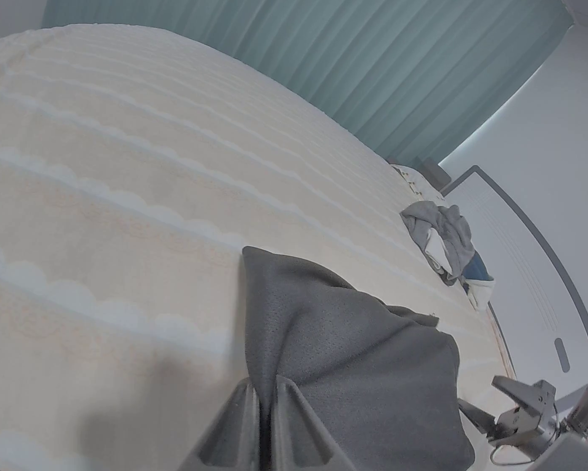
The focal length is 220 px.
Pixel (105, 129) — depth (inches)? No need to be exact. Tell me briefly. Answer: Along the camera's viewing axis, pixel (105, 129) is 6 inches out.
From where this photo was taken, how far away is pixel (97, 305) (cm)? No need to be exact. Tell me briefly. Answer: Along the camera's viewing axis, pixel (97, 305) is 8 centimeters out.
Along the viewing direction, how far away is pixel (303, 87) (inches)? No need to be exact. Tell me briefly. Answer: Along the camera's viewing axis, pixel (303, 87) is 52 inches out.
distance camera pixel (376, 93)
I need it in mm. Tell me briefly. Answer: Seen from the camera, pixel (376, 93) lies at a depth of 1339 millimeters.
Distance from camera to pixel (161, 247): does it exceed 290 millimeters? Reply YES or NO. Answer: NO
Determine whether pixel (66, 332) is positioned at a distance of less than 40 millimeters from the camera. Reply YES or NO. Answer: NO
